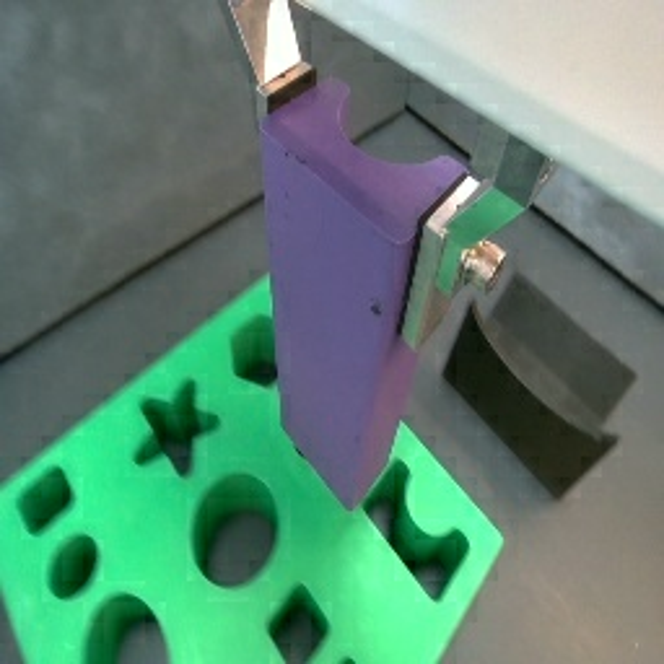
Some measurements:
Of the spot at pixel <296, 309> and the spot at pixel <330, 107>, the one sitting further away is the spot at pixel <296, 309>.
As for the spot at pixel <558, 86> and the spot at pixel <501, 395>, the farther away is the spot at pixel <501, 395>.
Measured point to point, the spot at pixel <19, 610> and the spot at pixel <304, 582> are 156 mm apart.
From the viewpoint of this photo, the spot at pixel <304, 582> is 236 mm away.
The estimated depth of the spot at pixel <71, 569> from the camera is 248 mm.
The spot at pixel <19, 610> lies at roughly 220 mm from the camera.
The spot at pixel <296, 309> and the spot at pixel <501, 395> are 225 mm apart.
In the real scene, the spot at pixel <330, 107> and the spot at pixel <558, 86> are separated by 89 mm, point to point.
